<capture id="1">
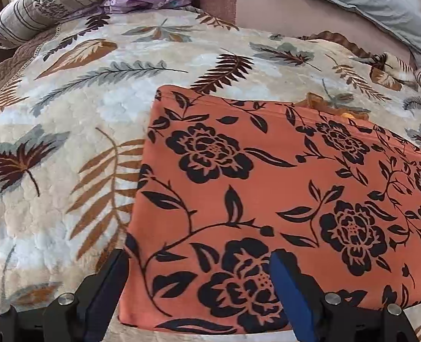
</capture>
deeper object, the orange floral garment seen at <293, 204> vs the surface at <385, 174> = the surface at <385, 174>
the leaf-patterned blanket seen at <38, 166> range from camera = 20.4 centimeters
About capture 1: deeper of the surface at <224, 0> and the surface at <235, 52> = the surface at <224, 0>
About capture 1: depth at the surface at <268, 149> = 22.9 centimeters
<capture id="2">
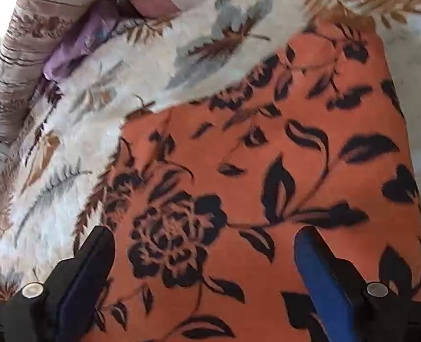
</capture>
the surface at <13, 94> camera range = 57.6 centimeters
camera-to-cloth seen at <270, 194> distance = 16.7 centimeters
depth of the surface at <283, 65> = 20.4 centimeters
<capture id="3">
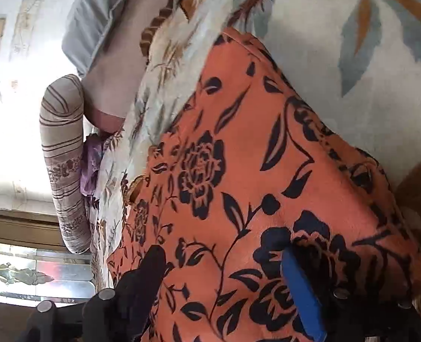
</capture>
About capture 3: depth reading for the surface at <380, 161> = 9.0 centimeters
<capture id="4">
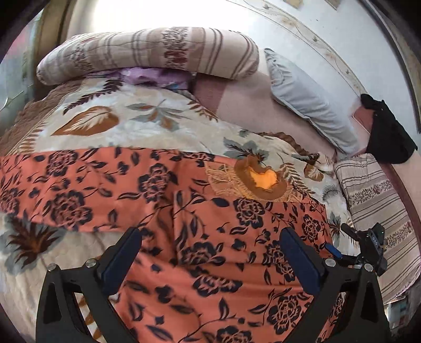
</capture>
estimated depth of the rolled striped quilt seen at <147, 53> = 28.4 centimeters
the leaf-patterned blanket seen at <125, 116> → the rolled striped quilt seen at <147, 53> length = 17.3 centimeters
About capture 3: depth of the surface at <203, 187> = 18.3 centimeters
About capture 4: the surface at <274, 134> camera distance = 55.1 centimeters
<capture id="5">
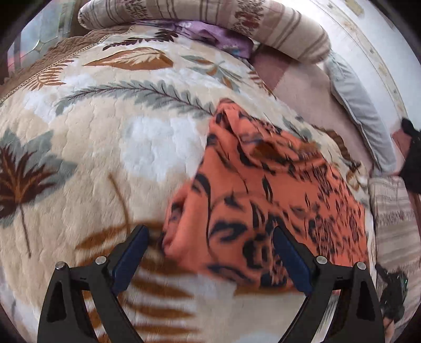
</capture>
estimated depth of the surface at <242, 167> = 16.6 centimeters
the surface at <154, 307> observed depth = 8.4 centimeters
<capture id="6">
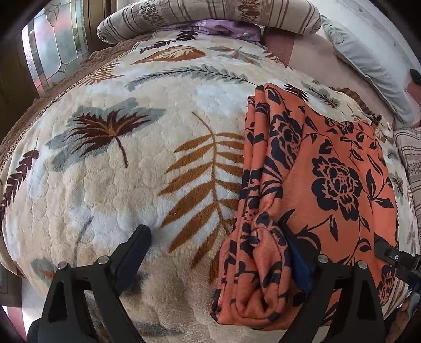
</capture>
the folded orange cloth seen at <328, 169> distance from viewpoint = 12.0 centimeters
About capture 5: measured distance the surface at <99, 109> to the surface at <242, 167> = 17.6 centimeters
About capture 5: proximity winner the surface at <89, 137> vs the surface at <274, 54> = the surface at <89, 137>
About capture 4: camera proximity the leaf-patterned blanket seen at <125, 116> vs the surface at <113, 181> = the surface at <113, 181>
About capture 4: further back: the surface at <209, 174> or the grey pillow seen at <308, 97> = the grey pillow seen at <308, 97>
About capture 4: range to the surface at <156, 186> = 23.6 centimeters
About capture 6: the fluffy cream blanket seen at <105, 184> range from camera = 12.3 centimeters
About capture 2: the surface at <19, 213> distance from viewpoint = 50.0 centimeters
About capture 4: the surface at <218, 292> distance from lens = 17.0 centimeters
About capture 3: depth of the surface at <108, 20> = 43.4 centimeters
